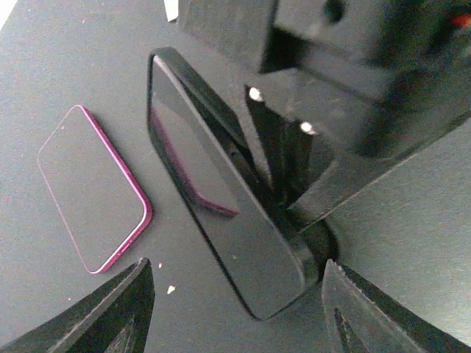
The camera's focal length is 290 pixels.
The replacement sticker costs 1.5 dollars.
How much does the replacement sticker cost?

1.5 dollars

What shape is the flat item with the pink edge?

It is a rectangle with rounded corners.

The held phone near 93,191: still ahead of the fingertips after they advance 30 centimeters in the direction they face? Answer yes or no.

No

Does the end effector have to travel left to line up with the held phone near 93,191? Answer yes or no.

Yes

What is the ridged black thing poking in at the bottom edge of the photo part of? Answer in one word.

Gripper

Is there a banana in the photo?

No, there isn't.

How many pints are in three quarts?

There are six pints in three quarts.

